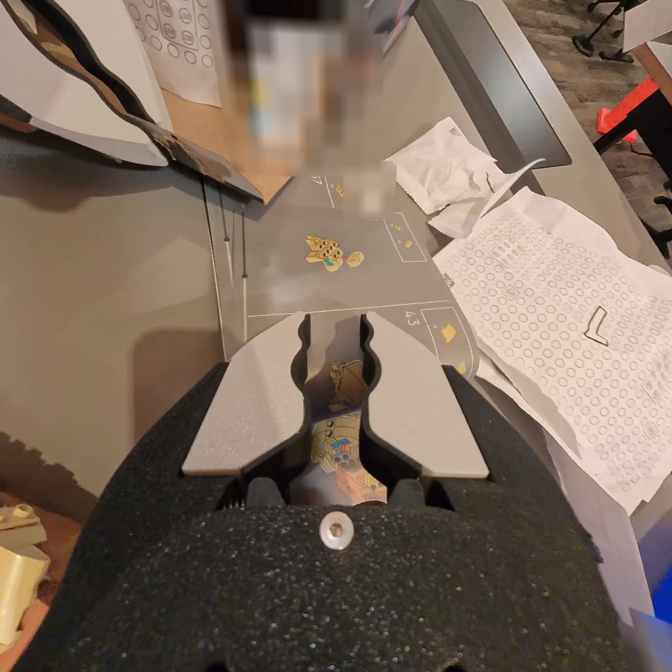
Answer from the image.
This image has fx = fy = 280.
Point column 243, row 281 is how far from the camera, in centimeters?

Roughly 15.4 centimeters.

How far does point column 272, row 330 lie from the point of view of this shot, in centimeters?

Roughly 11.1 centimeters.

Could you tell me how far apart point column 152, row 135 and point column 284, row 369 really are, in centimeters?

Roughly 14.2 centimeters.

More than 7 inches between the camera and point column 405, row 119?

Yes.

